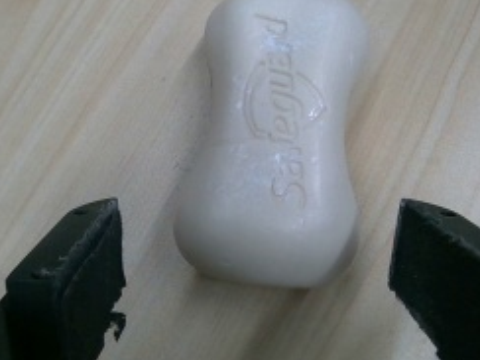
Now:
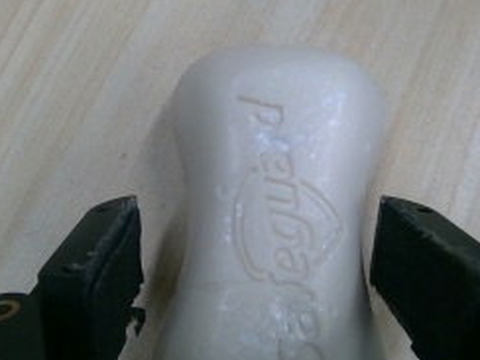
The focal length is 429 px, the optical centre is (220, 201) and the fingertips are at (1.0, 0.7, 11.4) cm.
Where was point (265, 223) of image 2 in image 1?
[267, 100]
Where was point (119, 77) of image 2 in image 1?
[164, 22]
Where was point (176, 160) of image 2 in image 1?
[204, 80]
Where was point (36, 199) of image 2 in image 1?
[92, 109]
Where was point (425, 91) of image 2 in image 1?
[411, 39]
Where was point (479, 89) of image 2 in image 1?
[455, 39]
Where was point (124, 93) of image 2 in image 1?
[168, 34]
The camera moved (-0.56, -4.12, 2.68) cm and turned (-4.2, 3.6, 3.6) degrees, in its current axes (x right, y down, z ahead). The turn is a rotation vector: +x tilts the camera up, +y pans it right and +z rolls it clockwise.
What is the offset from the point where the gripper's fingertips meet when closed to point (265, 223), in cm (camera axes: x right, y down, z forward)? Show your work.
In image 1: (267, 100)
Lens distortion: small
Without the rotation = (267, 100) rotated by (4.2, -3.6, -3.6) degrees = (233, 65)
Disparity in y = 65 - 223 = -158 px
Pixels from centre = 65 - 201 = -136 px
Depth = (focal length × move down - pixels from centre × move ahead) / disparity = (429 × (-4.12) - (-136) × 2.68) / (-158) = (-1767.48 - (-364.48)) / (-158) = -1403 / (-158) = 8.9 cm
Right of the camera = (x - centre x) × depth / focal length = (265 - 220) × 8.9 / 429 = 0.9 cm
Down from the camera = (y - centre y) × depth / focal length = (223 - 201) × 8.9 / 429 = 0.5 cm
Offset = (right, down, depth) - fingertips = (0.9, 0.5, 8.9) - (1.0, 0.7, 11.4) = (-0.1, -0.2, -2.5) cm
Between the fingers? yes
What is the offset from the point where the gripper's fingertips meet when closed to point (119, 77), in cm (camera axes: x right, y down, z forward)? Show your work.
In image 1: (164, 22)
Lens distortion: small
Without the rotation = (164, 22) rotated by (4.2, -3.6, -3.6) degrees = (121, -13)
Disparity in y = -13 - 77 = -90 px
Pixels from centre = -13 - 201 = -214 px
Depth = (focal length × move down - pixels from centre × move ahead) / disparity = (429 × (-4.12) - (-214) × 2.68) / (-90) = (-1767.48 - (-573.52)) / (-90) = -1193.96 / (-90) = 13.3 cm
Right of the camera = (x - centre x) × depth / focal length = (119 - 220) × 13.3 / 429 = -3.1 cm
Down from the camera = (y - centre y) × depth / focal length = (77 - 201) × 13.3 / 429 = -3.8 cm
Offset = (right, down, depth) - fingertips = (-3.1, -3.8, 13.3) - (1.0, 0.7, 11.4) = (-4.1, -4.5, 1.9) cm
Between the fingers? no
